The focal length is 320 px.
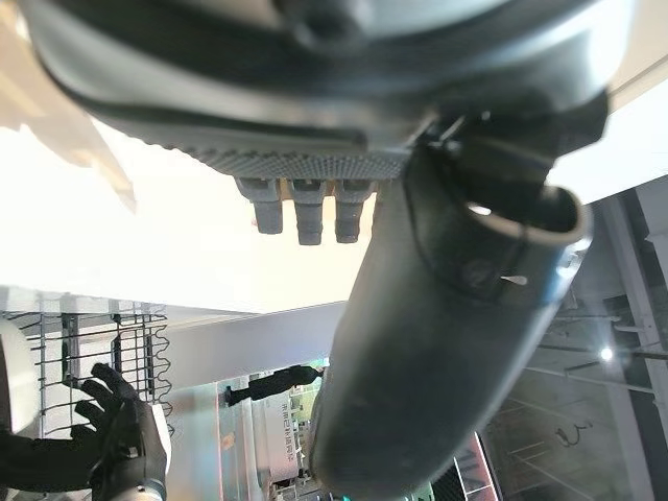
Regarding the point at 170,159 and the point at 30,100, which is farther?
the point at 170,159

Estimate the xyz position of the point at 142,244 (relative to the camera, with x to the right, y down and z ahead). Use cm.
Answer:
(-9.4, -0.9, 14.7)

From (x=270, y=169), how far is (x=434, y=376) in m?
0.059

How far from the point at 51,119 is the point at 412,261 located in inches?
4.14

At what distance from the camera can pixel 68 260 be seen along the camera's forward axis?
0.398 ft

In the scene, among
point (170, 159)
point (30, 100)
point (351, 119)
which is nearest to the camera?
point (351, 119)

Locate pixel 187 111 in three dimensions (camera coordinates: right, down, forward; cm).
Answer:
(-2.7, -2.6, 5.4)

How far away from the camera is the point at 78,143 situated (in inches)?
3.70

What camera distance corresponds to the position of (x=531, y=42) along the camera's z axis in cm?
4.3

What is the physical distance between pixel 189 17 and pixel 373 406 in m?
0.083

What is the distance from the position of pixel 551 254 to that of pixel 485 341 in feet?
0.070

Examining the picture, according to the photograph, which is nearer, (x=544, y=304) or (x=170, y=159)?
(x=544, y=304)

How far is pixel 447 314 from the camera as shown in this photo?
63mm

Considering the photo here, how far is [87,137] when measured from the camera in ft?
0.309

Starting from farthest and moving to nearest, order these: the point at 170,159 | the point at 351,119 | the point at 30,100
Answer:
the point at 170,159, the point at 30,100, the point at 351,119

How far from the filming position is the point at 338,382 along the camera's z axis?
86 mm

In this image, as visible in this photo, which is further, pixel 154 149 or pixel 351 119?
pixel 154 149

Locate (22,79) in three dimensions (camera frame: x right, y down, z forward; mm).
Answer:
(-79, -45, 77)

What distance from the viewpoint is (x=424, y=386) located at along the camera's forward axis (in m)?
0.073

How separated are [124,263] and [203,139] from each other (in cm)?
11.6

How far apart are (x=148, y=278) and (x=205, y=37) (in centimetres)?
15.2

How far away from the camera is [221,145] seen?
0.205 feet

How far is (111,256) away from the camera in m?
0.136
